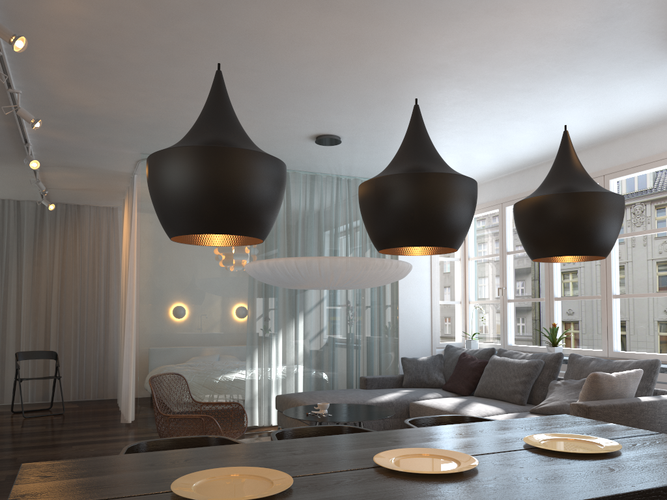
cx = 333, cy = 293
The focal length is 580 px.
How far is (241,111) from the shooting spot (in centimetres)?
447

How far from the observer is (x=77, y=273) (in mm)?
8005

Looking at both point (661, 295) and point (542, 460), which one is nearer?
point (542, 460)

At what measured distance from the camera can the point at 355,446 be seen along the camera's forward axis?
2242 mm

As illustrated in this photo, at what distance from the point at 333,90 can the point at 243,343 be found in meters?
2.86

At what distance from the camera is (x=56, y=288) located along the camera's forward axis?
25.9 feet

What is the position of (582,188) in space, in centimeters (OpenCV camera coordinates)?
(92, -39, 213)

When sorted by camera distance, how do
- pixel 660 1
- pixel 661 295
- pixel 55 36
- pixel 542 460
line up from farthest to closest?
pixel 661 295 > pixel 55 36 > pixel 660 1 > pixel 542 460

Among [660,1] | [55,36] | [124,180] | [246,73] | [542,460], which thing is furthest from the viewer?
[124,180]

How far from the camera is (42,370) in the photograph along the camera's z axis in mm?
7839

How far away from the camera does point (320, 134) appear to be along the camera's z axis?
16.5ft

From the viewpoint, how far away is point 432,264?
6891 millimetres

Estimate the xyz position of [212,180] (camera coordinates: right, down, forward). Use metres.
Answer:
(-0.32, -0.30, 1.53)

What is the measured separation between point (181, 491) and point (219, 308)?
4.31 metres

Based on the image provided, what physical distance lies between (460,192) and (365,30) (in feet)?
5.93

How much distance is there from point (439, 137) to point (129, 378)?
4069 millimetres

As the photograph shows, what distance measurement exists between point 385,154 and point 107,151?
8.82 feet

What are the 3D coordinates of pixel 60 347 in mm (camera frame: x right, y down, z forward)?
(-3747, 741, 7898)

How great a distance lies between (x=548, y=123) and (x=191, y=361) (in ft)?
12.9

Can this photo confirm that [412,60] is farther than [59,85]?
No

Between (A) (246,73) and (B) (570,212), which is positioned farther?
(A) (246,73)

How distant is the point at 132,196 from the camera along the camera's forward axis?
6.49 m

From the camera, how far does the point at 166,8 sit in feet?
9.82
